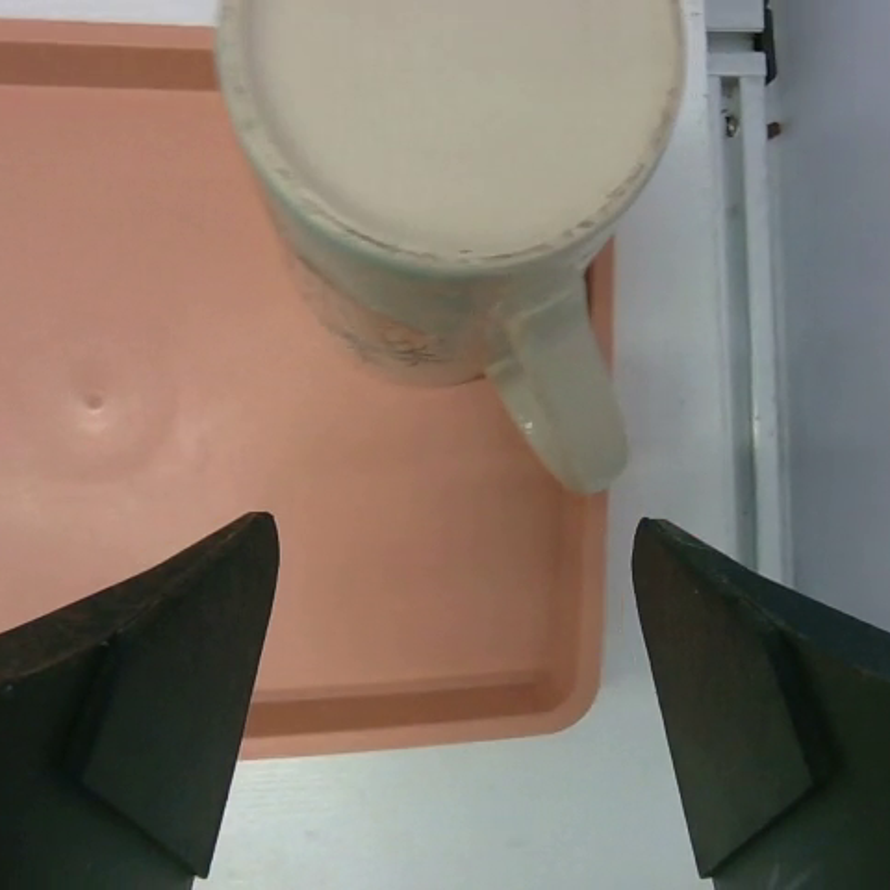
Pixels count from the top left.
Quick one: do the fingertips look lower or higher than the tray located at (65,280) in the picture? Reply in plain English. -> The fingertips are lower in the picture.
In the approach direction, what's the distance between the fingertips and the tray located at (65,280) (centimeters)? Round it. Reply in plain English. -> Roughly 12 cm ahead of the tips.
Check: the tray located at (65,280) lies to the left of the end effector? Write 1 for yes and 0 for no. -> 1
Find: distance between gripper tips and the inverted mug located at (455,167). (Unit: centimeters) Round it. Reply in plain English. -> 7 cm away.
